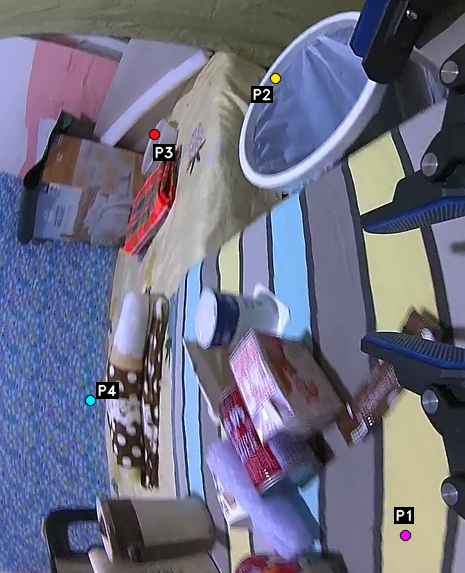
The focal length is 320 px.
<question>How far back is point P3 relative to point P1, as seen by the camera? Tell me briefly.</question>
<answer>That's about 1.083 m.</answer>
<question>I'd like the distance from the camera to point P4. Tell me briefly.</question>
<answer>About 1.265 m from the camera.</answer>
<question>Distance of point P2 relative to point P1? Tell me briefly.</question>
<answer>0.515 m or so.</answer>
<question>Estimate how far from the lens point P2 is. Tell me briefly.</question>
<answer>Estimated at 0.380 m.</answer>
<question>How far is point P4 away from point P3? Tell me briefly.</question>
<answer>Somewhere around 1.170 m.</answer>
